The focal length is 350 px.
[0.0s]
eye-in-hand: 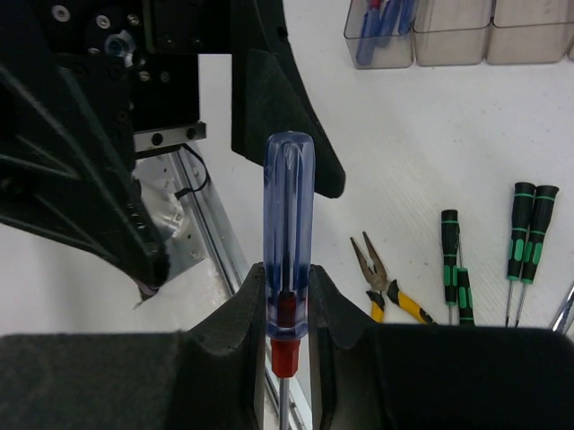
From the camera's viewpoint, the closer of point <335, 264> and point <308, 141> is point <308, 141>.
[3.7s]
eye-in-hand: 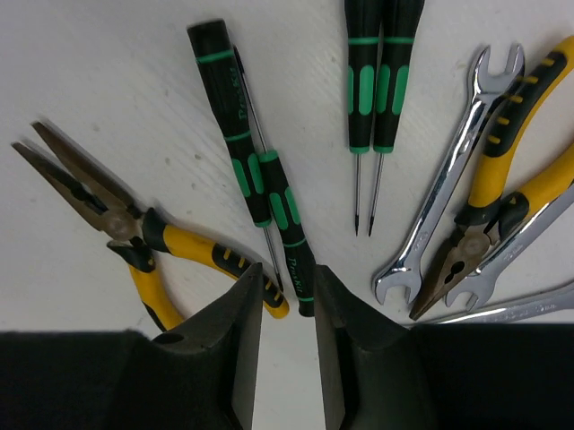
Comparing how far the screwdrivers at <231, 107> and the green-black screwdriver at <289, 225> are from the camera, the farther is the green-black screwdriver.
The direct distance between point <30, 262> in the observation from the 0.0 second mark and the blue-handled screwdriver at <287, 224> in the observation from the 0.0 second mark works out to 65.0 cm.
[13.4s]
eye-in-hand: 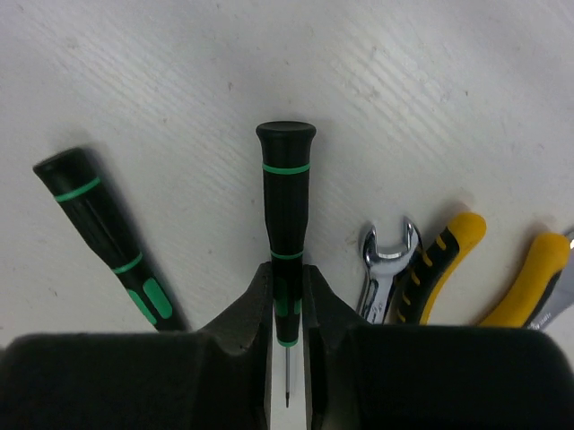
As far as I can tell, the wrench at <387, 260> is 14.6 cm from the camera.
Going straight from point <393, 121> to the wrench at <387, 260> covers 5.6 cm.
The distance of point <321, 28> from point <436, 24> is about 3.6 cm.
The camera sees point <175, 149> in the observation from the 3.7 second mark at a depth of 17.3 cm.
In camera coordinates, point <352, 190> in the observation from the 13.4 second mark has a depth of 13.6 cm.
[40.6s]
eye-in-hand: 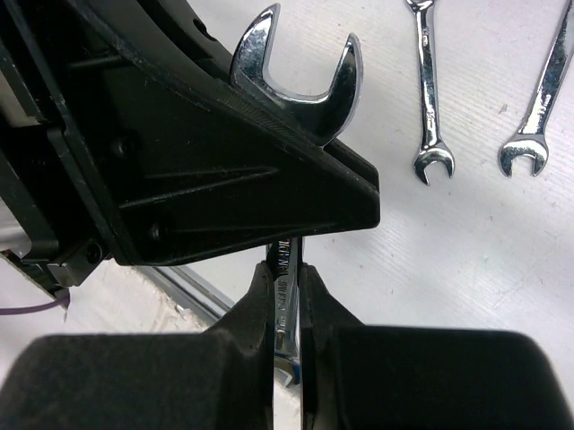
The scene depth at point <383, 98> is 26.8 cm.
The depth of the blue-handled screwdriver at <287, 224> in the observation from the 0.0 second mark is 12.5 cm.
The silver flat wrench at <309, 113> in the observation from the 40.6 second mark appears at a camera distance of 11.0 cm.
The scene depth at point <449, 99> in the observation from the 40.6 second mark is 25.3 cm.
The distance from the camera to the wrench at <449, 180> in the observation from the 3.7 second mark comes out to 18.3 cm.
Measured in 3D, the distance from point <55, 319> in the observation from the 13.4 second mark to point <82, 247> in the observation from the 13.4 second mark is 4.7 cm.
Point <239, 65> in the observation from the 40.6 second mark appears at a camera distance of 10.8 cm.
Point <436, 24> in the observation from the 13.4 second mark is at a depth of 11.1 cm.
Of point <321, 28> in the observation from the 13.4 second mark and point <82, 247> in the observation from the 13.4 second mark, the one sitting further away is point <82, 247> in the observation from the 13.4 second mark.
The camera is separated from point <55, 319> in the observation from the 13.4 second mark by 16.7 cm.
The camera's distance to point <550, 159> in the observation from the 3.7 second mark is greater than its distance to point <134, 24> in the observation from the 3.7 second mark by 3.4 cm.
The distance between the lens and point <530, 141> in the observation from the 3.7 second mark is 17.8 cm.
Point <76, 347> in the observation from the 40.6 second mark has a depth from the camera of 3.4 cm.
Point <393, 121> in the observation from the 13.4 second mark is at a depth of 12.4 cm.
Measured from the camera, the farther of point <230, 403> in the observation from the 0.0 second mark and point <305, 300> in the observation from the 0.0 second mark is point <305, 300> in the observation from the 0.0 second mark.
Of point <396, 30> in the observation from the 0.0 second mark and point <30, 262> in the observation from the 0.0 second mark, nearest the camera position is point <396, 30> in the observation from the 0.0 second mark.
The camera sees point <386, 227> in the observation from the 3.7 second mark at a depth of 19.7 cm.
